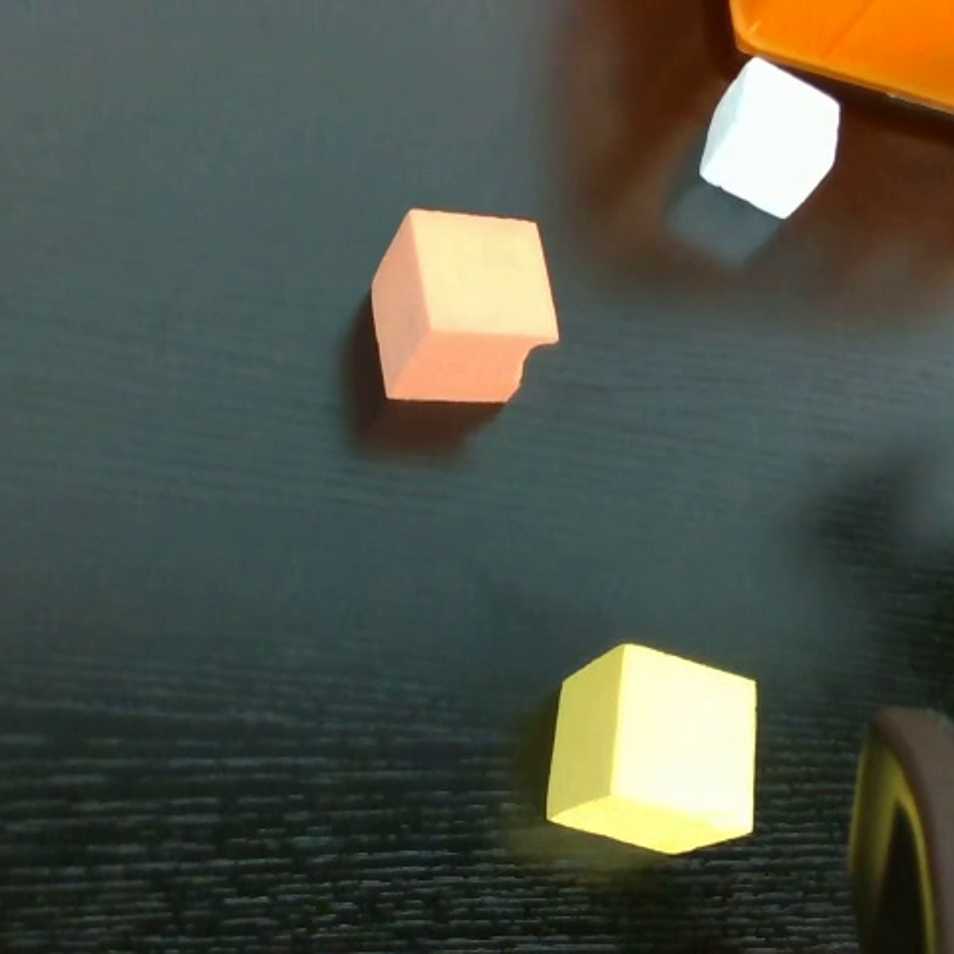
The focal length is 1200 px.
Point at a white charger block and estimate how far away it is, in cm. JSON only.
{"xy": [776, 124], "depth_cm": 39.6}
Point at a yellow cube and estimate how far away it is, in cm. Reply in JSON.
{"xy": [656, 726], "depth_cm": 27.4}
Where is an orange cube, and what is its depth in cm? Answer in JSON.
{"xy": [462, 293], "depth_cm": 30.5}
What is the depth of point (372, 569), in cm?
30.3
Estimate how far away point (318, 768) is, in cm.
27.7
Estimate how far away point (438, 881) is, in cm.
27.7
